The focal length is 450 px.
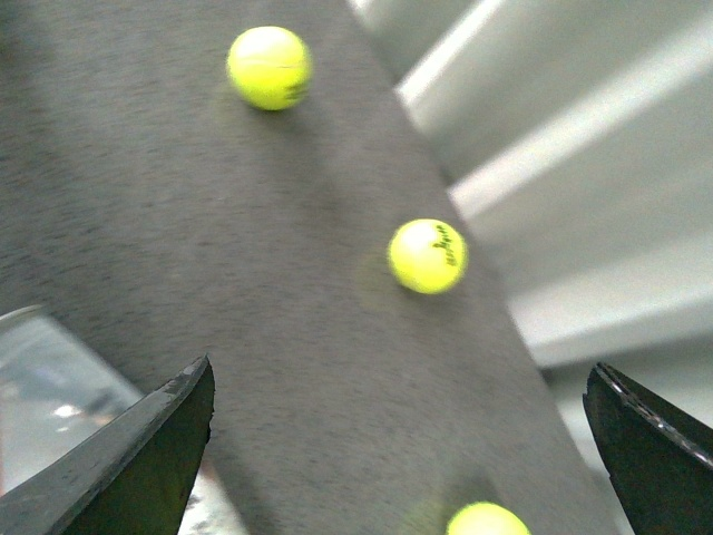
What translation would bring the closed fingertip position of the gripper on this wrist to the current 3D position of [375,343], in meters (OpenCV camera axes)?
(0.009, 0.040, 0.293)

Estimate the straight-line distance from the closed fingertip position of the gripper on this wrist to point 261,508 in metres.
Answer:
0.250

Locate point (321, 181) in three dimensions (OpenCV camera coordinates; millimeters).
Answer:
(-34, -88, 427)

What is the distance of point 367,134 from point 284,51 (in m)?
0.149

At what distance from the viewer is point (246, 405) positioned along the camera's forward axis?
1.038 feet

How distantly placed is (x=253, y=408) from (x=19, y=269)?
0.173 meters

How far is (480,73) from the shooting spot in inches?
18.48

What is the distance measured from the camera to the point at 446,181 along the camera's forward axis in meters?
0.564

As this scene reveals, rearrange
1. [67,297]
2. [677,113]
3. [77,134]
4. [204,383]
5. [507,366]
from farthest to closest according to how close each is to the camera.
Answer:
1. [507,366]
2. [677,113]
3. [77,134]
4. [67,297]
5. [204,383]

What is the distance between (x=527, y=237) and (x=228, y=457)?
1.298 ft

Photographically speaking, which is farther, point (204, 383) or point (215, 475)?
point (215, 475)

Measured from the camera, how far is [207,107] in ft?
1.265

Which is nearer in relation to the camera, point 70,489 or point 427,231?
point 70,489

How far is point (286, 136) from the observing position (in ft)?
1.386

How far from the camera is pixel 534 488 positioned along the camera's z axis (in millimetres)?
430

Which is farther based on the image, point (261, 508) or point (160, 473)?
point (261, 508)

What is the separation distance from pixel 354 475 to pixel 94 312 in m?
0.220

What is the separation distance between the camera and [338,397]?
357mm

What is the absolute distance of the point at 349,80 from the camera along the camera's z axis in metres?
0.499

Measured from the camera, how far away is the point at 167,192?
1.112 feet

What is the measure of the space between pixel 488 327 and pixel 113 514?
1.480 ft

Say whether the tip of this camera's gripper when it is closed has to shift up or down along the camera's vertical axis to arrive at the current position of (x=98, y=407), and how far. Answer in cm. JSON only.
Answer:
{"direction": "down", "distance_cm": 5.6}

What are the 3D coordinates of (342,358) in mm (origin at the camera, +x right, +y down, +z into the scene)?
(-12, 71, 371)

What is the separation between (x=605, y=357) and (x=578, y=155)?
22.0 centimetres

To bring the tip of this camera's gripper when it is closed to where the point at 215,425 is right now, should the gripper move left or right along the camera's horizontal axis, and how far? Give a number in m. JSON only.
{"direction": "left", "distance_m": 0.104}

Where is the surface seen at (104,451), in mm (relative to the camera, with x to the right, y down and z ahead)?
(-40, 28, 70)

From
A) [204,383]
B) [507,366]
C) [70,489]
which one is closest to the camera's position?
[70,489]
